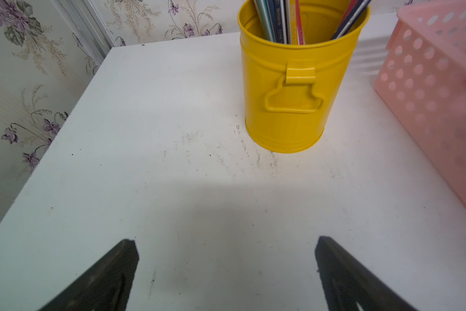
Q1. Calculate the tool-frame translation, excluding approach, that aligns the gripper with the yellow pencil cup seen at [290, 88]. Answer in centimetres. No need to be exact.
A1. right: 4 cm, then up: 6 cm

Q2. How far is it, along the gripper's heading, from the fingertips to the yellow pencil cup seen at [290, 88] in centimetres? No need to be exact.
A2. 7 cm

